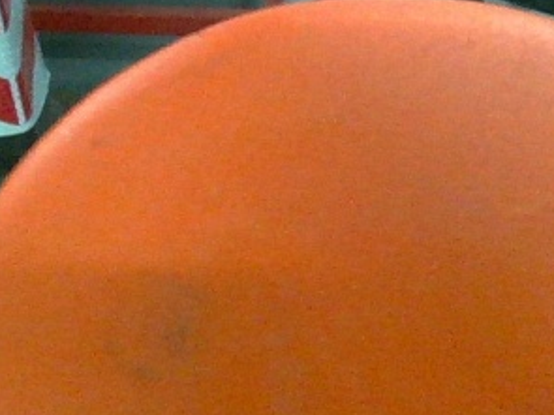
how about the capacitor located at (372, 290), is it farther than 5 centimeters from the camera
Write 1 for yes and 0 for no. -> 1
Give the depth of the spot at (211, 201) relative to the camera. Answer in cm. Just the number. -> 7.6
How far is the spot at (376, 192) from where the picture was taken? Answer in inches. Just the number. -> 2.9
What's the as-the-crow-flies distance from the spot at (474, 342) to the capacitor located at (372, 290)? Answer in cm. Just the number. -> 1.0
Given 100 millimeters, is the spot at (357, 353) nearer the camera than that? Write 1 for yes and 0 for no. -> 1
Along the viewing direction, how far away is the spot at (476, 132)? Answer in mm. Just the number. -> 79
